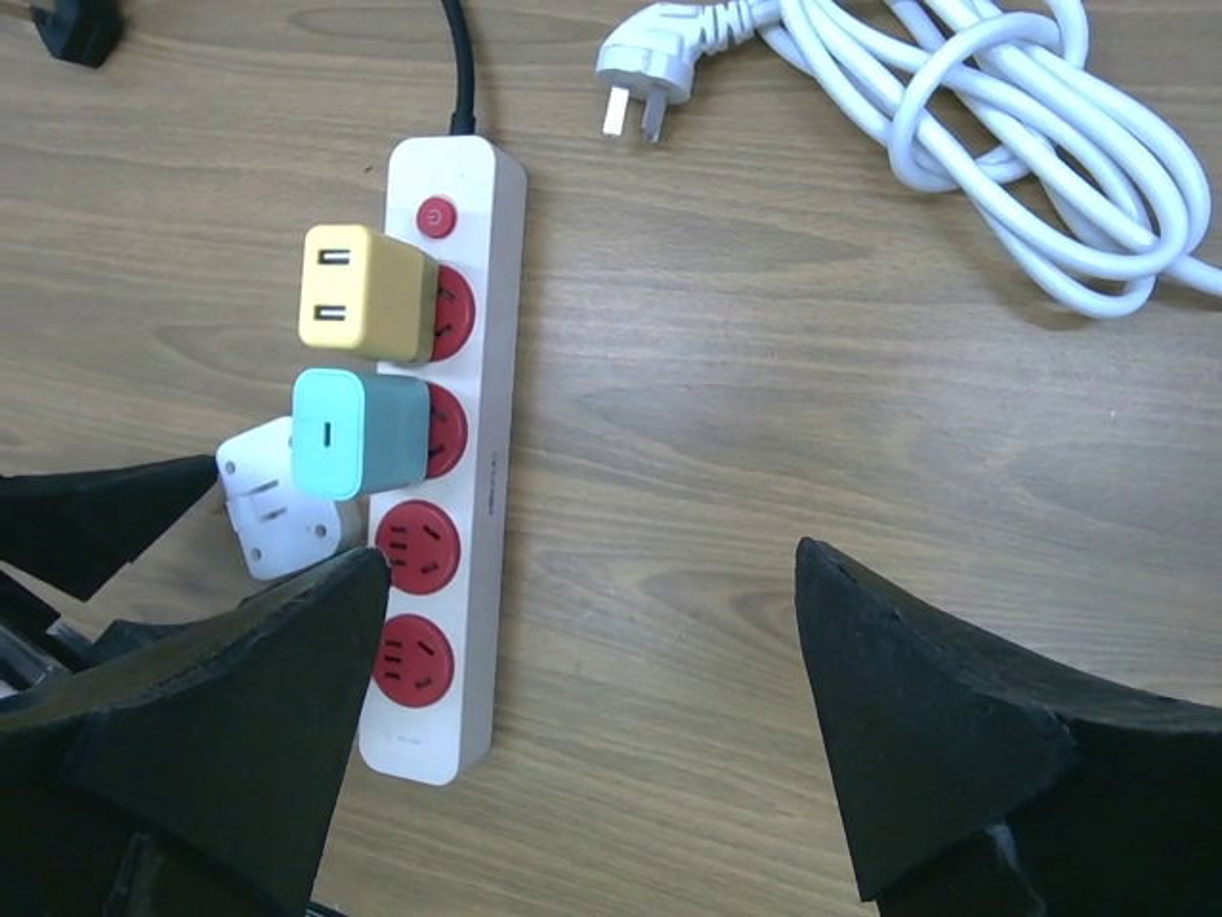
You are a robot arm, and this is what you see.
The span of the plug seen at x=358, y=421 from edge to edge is 46 millimetres.
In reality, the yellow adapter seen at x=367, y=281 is 46 millimetres wide.
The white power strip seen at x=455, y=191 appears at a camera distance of 280 millimetres.
